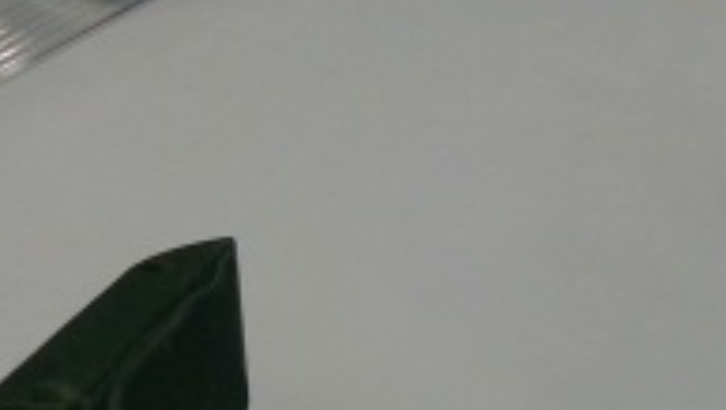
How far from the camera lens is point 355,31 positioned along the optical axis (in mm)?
384

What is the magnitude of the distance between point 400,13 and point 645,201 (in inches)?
6.81

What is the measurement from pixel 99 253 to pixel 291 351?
0.09 metres

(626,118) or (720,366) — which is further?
(626,118)

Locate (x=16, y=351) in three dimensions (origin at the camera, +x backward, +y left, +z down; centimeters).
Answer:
(-26.0, 10.2, 4.4)

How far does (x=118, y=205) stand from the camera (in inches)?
12.18

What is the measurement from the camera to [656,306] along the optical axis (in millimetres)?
232

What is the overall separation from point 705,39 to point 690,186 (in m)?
0.10

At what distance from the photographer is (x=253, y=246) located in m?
0.28

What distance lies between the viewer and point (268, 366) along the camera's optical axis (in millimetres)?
240

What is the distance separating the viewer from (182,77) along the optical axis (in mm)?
375

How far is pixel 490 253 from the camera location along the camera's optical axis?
0.26m

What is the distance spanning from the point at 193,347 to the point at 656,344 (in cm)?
17.2

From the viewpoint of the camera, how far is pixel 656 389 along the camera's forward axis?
0.691 ft

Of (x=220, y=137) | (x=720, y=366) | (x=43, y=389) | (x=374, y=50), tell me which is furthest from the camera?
(x=374, y=50)

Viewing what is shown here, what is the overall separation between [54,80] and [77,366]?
33.9 cm

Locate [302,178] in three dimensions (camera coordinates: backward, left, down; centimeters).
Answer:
(-30.5, 2.1, -0.9)

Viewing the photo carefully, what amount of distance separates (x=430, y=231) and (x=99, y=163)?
13.7cm

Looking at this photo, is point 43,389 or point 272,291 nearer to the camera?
point 43,389

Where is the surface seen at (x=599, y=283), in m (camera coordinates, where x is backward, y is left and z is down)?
(-0.243, -0.072, 0.024)

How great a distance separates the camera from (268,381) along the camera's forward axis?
23.6 centimetres

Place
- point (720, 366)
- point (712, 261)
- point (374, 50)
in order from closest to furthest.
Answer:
point (720, 366)
point (712, 261)
point (374, 50)

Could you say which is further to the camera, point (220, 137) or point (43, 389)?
point (220, 137)
